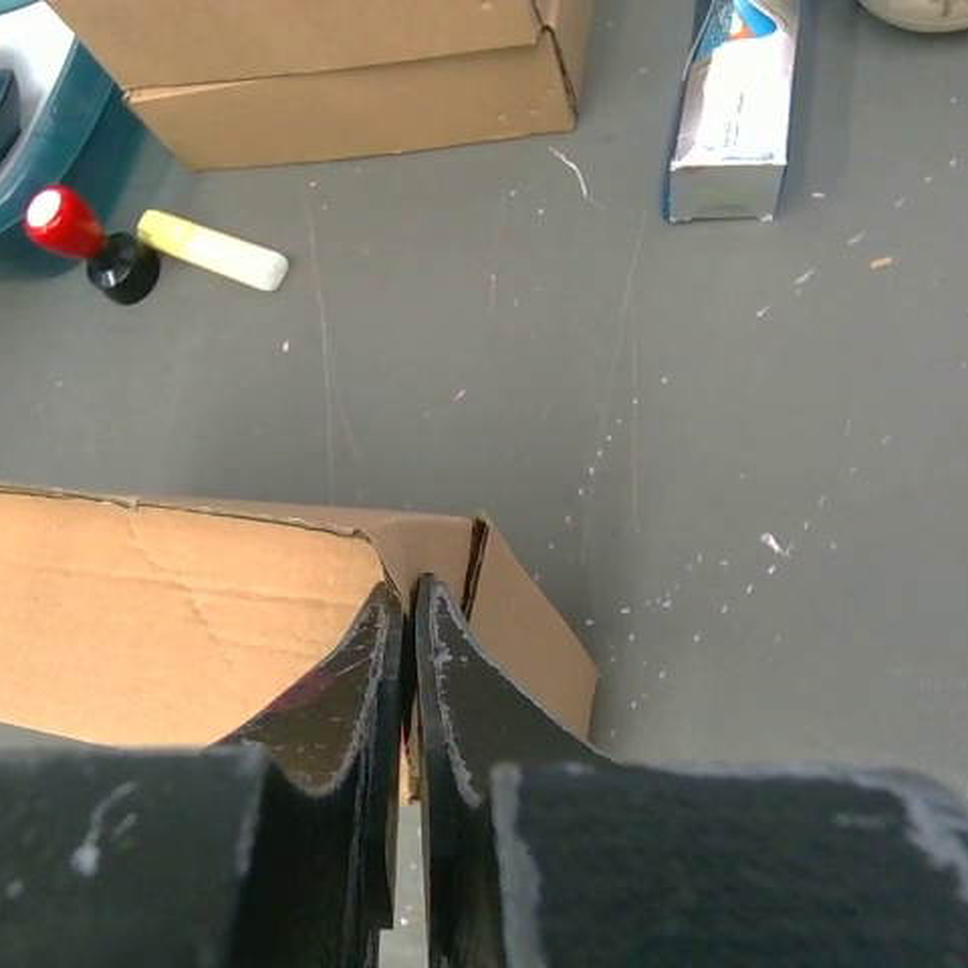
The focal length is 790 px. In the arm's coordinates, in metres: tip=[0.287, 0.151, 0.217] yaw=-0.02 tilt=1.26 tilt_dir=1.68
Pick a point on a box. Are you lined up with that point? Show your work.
Box: at (737, 109)
Going straight down, the gripper lands at: (587, 692)
Error right in the image ≈ 0.084 m
Error up in the image ≈ 0.239 m
Image right, in the arm's axes = (cos(yaw), sin(yaw)) = (cos(-0.02), sin(-0.02)) = (1.000, -0.020)
Image up, in the arm's axes = (-sin(yaw), cos(yaw)) = (0.020, 1.000)
Move = error right * image right + error up * image up = 0.084 * (1.000, -0.020) + 0.239 * (0.020, 1.000) = (0.089, 0.237) m
Target = tip + move = (0.287, 0.151) + (0.089, 0.237) = (0.376, 0.388) m
Distance to move = sqrt(0.089^2 + 0.237^2) = 0.253 m
Lined up (within 0.02 m)? 0.253 >= 0.02, so no
